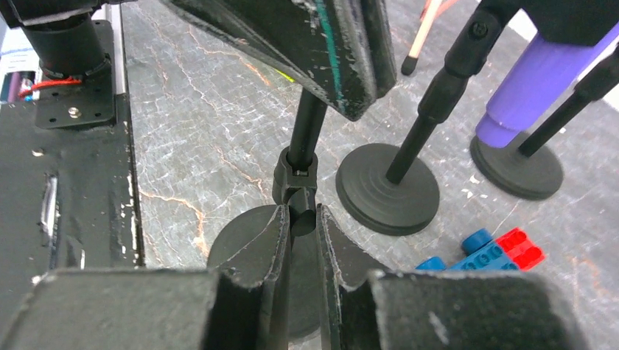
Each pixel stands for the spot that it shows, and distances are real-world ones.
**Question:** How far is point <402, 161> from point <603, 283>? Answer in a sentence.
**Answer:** Measured point to point, point <402, 161> and point <603, 283> are 23.6 centimetres apart.

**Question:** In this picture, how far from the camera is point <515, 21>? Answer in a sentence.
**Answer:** The estimated depth of point <515, 21> from the camera is 65.4 centimetres.

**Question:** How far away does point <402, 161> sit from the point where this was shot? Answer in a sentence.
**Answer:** The depth at point <402, 161> is 29.5 centimetres.

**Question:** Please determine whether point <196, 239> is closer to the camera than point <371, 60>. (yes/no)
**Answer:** no

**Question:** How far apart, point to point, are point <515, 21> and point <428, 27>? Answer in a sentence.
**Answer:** Point <515, 21> and point <428, 27> sit about 35.5 centimetres from each other.

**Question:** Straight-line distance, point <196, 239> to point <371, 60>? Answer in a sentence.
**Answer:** Measured in 3D, the distance from point <196, 239> to point <371, 60> is 22.7 centimetres.

